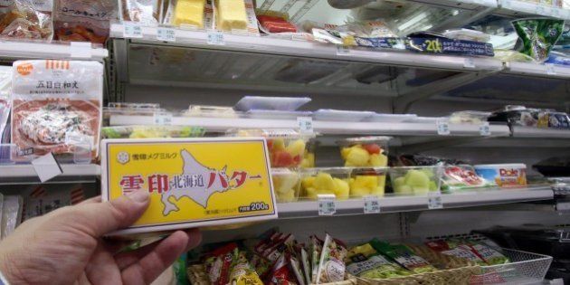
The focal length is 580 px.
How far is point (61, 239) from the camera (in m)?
0.736
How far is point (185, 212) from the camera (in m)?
0.798
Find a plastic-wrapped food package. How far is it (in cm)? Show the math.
Position in the image: (56, 107)
Edges: (33, 156), (75, 61)
Size in the image = √((75 − 33)² + (156 − 61)²) = 104 px
Actual size ≈ 17.5 cm
Distance = focal length × actual size ÷ size in the image = 580 × 17.5 ÷ 104 = 97.6 cm
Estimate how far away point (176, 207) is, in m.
0.795
